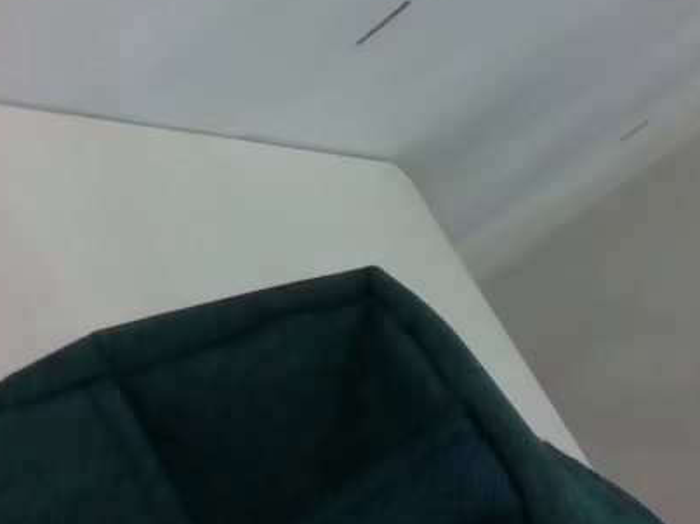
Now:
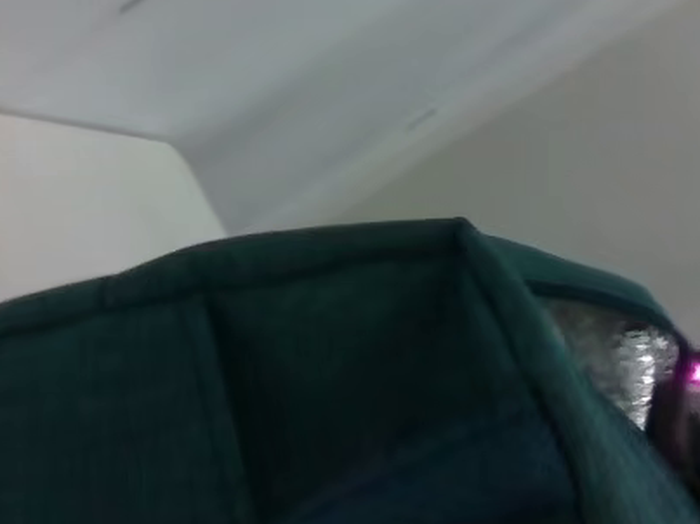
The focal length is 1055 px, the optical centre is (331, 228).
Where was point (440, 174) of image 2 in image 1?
[654, 185]
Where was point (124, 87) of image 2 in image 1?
[356, 112]
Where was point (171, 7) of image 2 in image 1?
[399, 37]
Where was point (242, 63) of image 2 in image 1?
[460, 84]
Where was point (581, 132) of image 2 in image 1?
out of view
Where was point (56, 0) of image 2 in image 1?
[304, 38]
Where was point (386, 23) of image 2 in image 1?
[597, 38]
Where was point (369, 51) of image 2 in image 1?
[580, 66]
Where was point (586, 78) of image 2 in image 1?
out of view
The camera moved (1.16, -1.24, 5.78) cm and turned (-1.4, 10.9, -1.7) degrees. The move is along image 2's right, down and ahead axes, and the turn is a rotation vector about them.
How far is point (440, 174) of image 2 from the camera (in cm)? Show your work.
In image 1: (654, 185)
Lens distortion: small
Without the rotation = (654, 185) rotated by (1.4, -10.9, 1.7) degrees = (446, 168)
Parallax in x = 446 - 440 = 6 px, too small to triangulate
Estimated depth: about 146.4 cm
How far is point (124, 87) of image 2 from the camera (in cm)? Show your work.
In image 1: (356, 112)
Lens distortion: small
Without the rotation = (356, 112) rotated by (1.4, -10.9, 1.7) degrees = (157, 82)
Parallax in x = 157 - 124 = 33 px
Pixels from centre = 157 - 331 = -174 px
Depth = (focal length * move right - pixels from centre * move ahead) / parallax = (1055 * 1.16 - (-174) * 5.78) / 33 = (1223.8 - (-1005.72)) / 33 = 2229.52 / 33 = 67.6 cm
